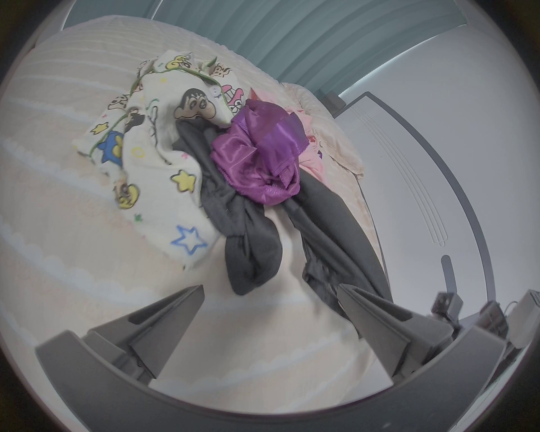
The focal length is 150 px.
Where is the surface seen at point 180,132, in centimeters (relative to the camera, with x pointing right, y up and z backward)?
(-9.2, 8.7, -12.4)

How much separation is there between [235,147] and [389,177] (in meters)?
0.74

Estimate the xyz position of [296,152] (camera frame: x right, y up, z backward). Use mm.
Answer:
(27, 64, -137)

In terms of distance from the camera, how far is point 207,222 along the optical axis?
0.393 feet

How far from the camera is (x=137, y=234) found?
9.6cm

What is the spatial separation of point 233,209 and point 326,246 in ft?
0.33

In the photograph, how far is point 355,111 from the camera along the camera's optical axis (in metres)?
0.81

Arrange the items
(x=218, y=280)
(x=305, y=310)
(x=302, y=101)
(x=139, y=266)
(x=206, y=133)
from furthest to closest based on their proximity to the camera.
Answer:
(x=302, y=101), (x=305, y=310), (x=206, y=133), (x=218, y=280), (x=139, y=266)

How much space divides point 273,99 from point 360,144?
70.4 cm

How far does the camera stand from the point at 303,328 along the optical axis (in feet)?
0.54

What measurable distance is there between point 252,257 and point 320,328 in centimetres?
16.5

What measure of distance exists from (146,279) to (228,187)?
110 mm

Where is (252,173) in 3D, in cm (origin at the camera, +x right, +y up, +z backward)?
(-1.7, 4.4, -14.6)

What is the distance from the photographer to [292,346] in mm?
142

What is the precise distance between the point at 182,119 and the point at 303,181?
153mm

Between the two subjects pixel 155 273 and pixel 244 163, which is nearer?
pixel 155 273

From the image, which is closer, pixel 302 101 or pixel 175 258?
pixel 175 258

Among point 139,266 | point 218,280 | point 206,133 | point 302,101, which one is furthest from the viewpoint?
point 302,101

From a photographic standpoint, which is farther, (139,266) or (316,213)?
(316,213)

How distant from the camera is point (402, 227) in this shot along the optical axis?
0.47 meters

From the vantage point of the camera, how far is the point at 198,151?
0.13 meters

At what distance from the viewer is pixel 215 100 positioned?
0.453 feet

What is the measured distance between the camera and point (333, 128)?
1.764ft
